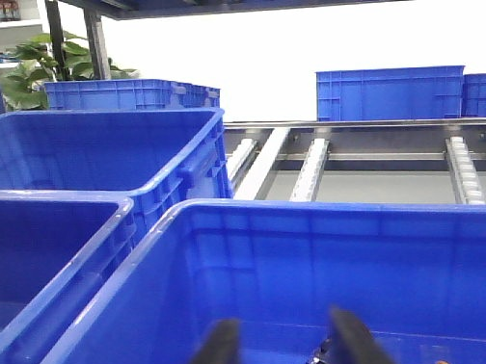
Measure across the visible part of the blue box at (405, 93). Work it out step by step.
True size ≈ 41.6 cm
Endpoints: (318, 97), (461, 91)
Size in the image = √((461 − 318)² + (97 − 91)²) = 143 px
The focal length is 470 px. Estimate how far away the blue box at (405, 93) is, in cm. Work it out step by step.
Distance = focal length × true size ÷ size in the image = 470 × 41.6 ÷ 143 = 136.7 cm
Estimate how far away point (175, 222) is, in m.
0.478
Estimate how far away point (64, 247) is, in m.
0.563
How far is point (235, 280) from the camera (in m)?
0.534
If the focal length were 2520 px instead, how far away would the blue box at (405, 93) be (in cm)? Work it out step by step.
Distance = focal length × true size ÷ size in the image = 2520 × 41.6 ÷ 143 = 733.1 cm
